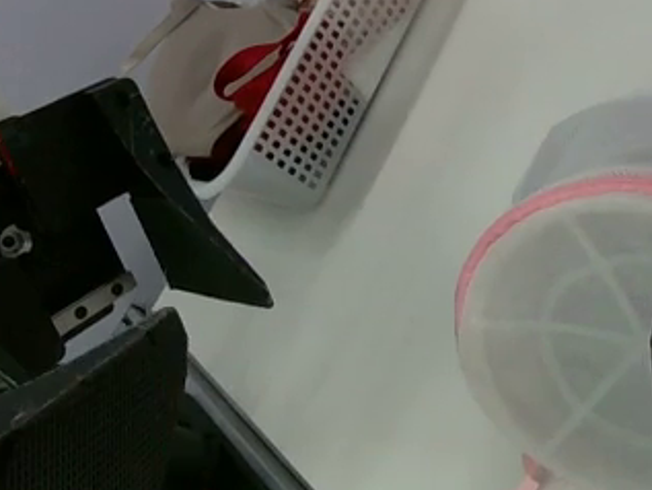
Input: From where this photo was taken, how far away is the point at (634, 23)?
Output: The point at (634, 23) sits about 49.6 cm away.
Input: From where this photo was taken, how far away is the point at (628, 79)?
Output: The point at (628, 79) sits about 47.9 cm away.
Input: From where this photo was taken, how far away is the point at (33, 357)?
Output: The point at (33, 357) sits about 35.0 cm away.
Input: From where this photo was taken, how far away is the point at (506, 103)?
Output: The point at (506, 103) sits about 56.3 cm away.
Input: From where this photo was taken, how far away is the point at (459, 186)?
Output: The point at (459, 186) sits about 56.4 cm away.
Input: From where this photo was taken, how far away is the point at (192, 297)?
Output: The point at (192, 297) sits about 81.3 cm away.
